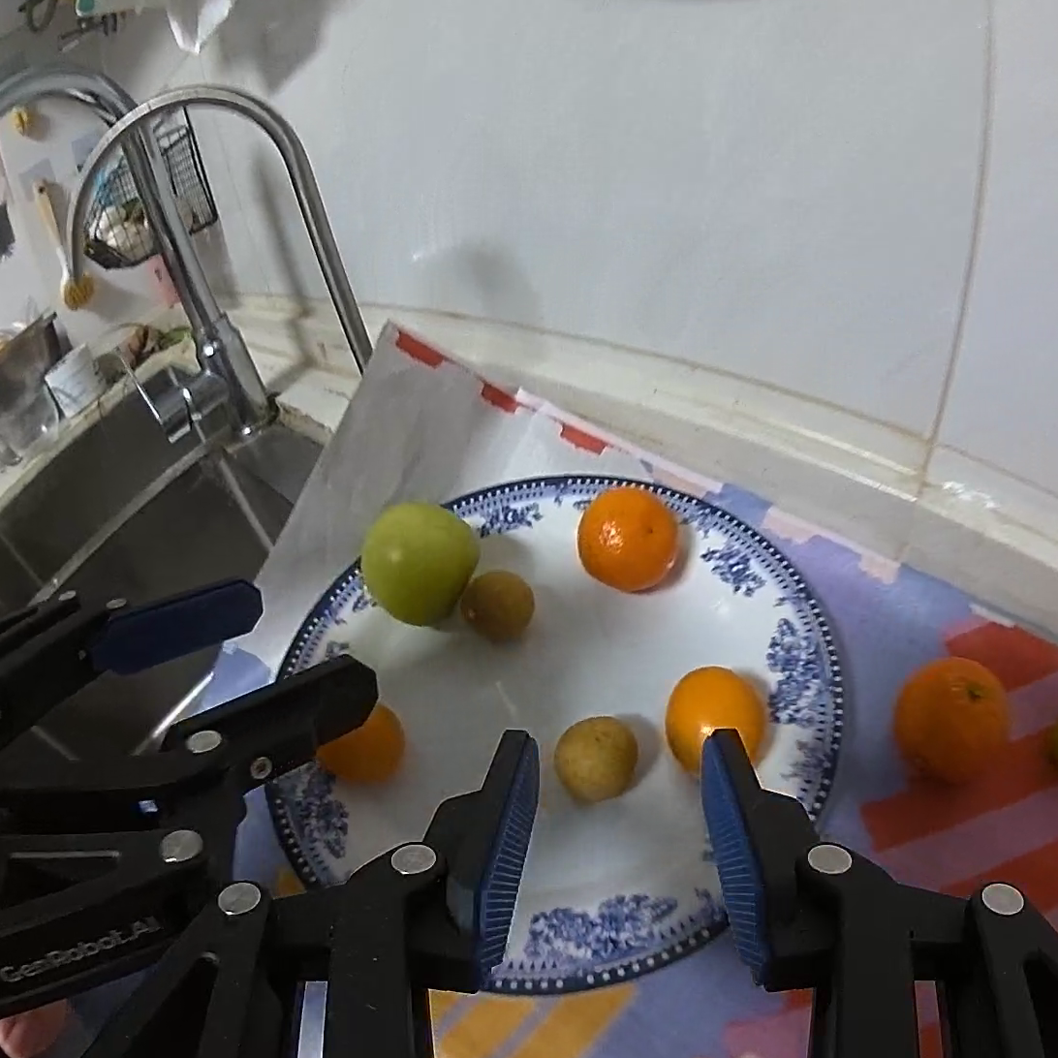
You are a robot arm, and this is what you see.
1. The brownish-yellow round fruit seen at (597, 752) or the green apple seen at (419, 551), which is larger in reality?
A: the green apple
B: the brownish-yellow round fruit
A
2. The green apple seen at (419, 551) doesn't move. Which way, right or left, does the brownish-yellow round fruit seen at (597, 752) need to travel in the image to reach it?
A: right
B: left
B
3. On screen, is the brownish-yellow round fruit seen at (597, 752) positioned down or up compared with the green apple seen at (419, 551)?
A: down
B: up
A
